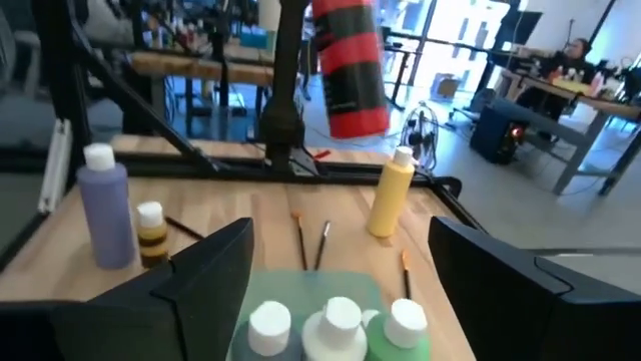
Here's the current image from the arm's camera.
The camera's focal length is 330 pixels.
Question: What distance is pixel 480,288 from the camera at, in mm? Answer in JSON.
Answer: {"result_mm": 82}

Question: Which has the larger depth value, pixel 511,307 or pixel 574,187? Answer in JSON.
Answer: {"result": "pixel 574,187"}

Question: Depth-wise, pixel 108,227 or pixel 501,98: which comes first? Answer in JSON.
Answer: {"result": "pixel 108,227"}

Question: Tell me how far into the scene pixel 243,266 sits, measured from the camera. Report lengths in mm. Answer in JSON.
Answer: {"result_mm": 94}

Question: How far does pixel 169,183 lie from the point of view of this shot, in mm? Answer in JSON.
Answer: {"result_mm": 621}

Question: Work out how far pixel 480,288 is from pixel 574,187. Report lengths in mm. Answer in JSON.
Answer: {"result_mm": 3837}

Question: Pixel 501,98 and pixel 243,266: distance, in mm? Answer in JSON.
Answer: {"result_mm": 4002}

